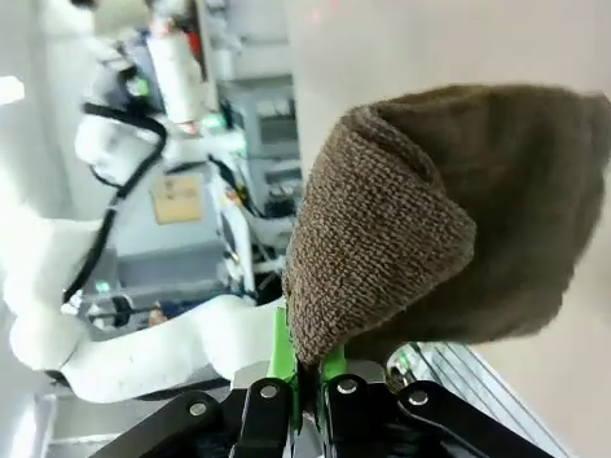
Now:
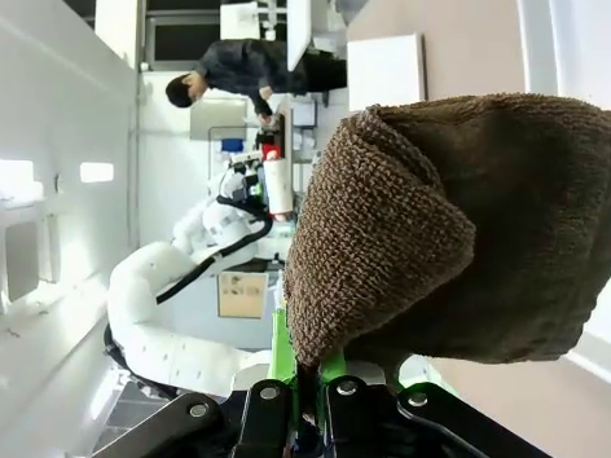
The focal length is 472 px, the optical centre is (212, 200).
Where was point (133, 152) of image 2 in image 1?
[39, 61]
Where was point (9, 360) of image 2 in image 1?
out of view
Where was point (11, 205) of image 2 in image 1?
out of view
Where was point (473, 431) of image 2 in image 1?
on the gripper
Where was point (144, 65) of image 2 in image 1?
out of view
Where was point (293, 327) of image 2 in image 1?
on the gripper
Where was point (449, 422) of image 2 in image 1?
on the gripper
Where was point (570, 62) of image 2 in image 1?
out of view
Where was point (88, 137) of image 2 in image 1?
out of view
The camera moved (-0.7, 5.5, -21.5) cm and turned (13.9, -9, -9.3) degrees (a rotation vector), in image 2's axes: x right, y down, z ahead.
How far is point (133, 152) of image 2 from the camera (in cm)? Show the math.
Match in image 1: (39, 61)
Lens distortion: too large to triangulate
Depth by eye ≈ 617.3 cm
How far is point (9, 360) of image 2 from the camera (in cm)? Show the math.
Match in image 1: out of view, so can't triangulate
Depth by eye ≈ 275.8 cm
